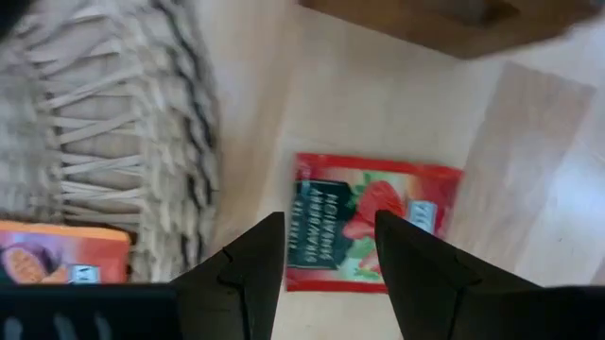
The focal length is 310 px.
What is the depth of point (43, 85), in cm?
11.8
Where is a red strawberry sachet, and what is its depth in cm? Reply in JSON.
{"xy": [350, 187], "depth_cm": 13.7}
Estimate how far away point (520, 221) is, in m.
0.148
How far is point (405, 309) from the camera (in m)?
0.082
